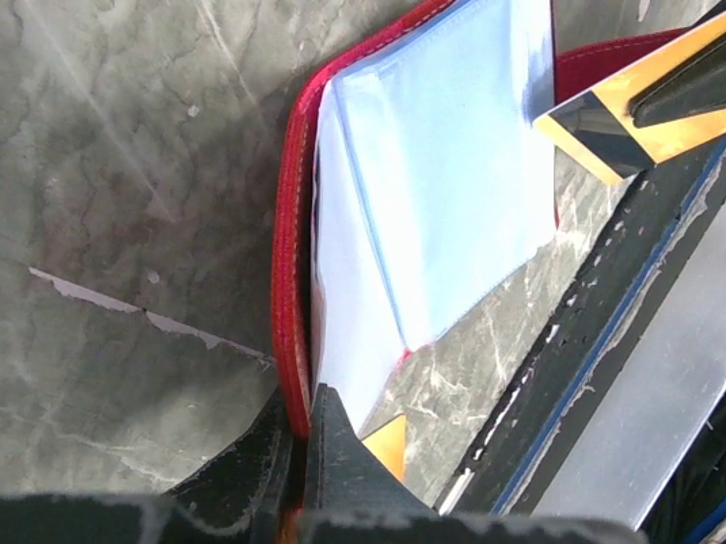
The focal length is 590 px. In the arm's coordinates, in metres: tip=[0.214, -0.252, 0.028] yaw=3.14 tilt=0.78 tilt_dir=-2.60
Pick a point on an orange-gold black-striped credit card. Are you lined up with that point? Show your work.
Orange-gold black-striped credit card: pixel (589, 128)
Going straight down, the gripper lands at: (263, 362)
Error right in the image ≈ 0.109 m
Error up in the image ≈ 0.055 m
Image right, in the arm's axes = (cos(yaw), sin(yaw)) = (cos(3.14), sin(3.14)) = (-1.000, 0.002)
Image up, in the arm's axes = (-sin(yaw), cos(yaw)) = (-0.002, -1.000)
Move = error right × image right + error up × image up = 0.109 × (-1.000, 0.002) + 0.055 × (-0.002, -1.000) = (-0.109, -0.055) m
Goal = tip + move = (0.214, -0.252) + (-0.109, -0.055) = (0.105, -0.307) m
Length of the move = √((-0.109)² + (-0.055)²) = 0.122 m
Lined up (within 0.02 m)? 0.122 ≥ 0.02, so no
